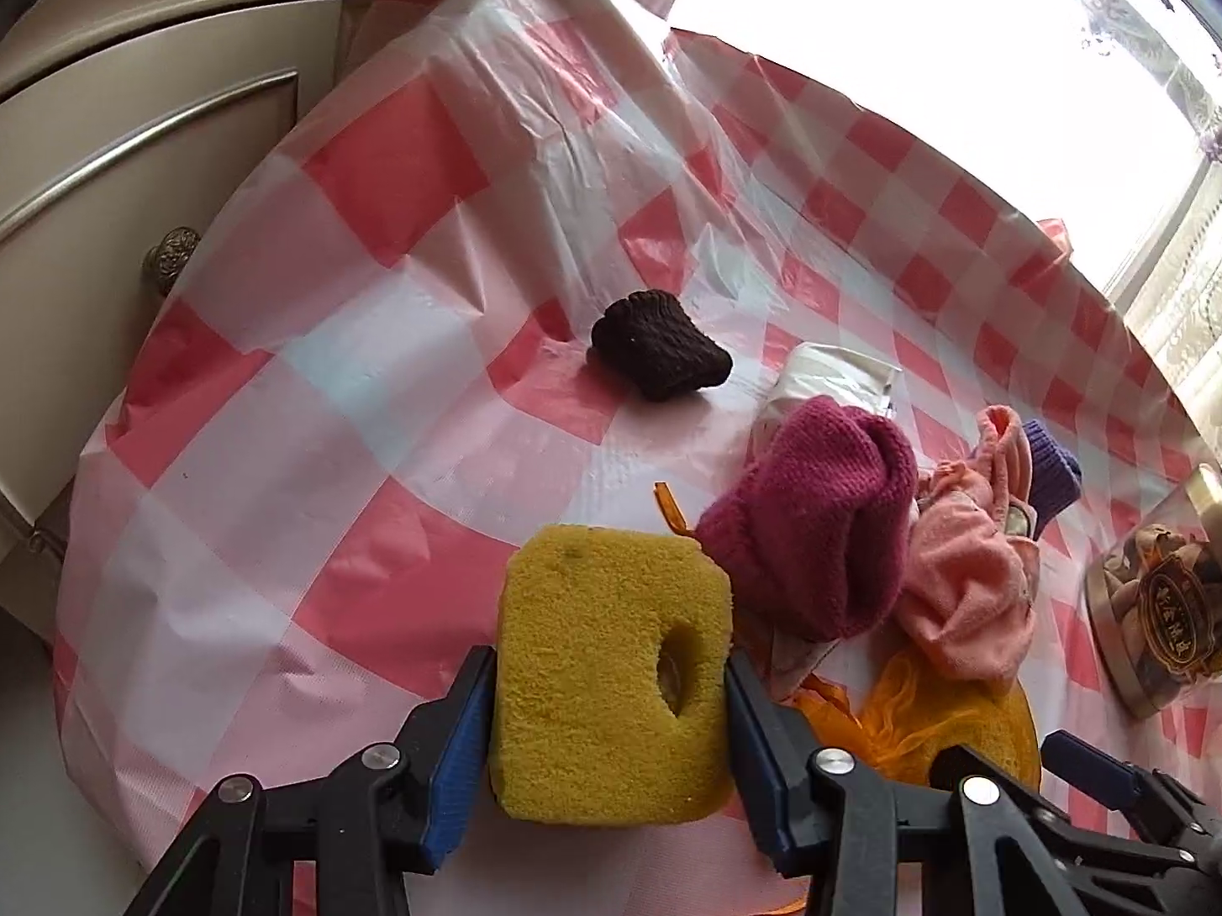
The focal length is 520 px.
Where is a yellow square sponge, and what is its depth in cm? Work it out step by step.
Location: (597, 606)
Edge pixels: (497, 675), (722, 675)
Apparent span = 722 − 497 = 225 px
Real span ≈ 4.7 cm
Depth = focal length × real span ÷ apparent span = 520 × 4.7 ÷ 225 = 10.9 cm
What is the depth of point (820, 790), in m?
0.069
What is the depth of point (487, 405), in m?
0.181
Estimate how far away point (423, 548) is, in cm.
14.8
